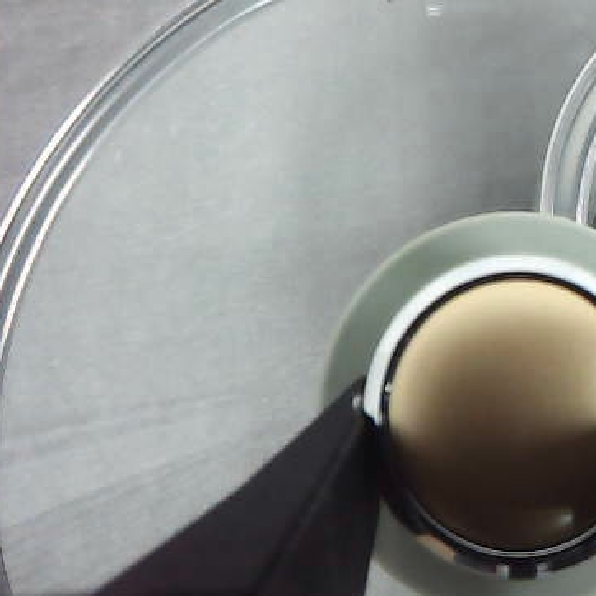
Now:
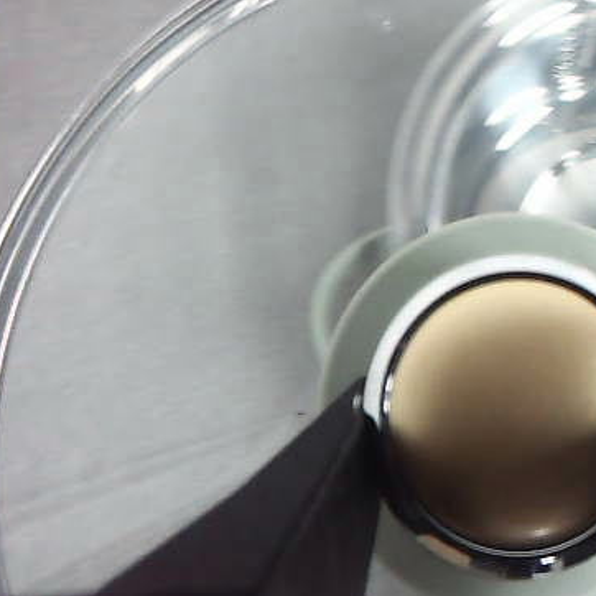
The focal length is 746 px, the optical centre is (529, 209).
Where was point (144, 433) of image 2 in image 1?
[262, 393]
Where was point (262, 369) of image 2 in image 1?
hidden
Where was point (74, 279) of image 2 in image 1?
[210, 238]
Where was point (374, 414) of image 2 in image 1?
on the gripper
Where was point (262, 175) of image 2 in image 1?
[391, 155]
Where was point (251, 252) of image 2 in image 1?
[375, 229]
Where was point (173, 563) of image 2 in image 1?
on the gripper
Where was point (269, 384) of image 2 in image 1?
hidden
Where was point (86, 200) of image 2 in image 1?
[226, 164]
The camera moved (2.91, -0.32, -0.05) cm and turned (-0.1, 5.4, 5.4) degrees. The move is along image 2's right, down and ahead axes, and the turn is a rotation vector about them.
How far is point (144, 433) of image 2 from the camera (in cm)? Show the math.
Same point in image 1: (262, 393)
Lens distortion: small
Without the rotation = (262, 393) rotated by (0.1, -5.4, -5.4) degrees = (199, 427)
Shift in x = 199 - 144 = 55 px
Pixels from centre = 199 - 529 = -330 px
Depth = (focal length · move right - pixels from centre · move ahead) / shift = (746 · 2.91 - (-330) · (-0.05)) / 55 = (2170.86 - 16.5) / 55 = 2154.36 / 55 = 39.2 cm
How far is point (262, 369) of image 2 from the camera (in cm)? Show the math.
Same point in image 1: hidden, so can't triangulate
Depth by eye ≈ 40.5 cm
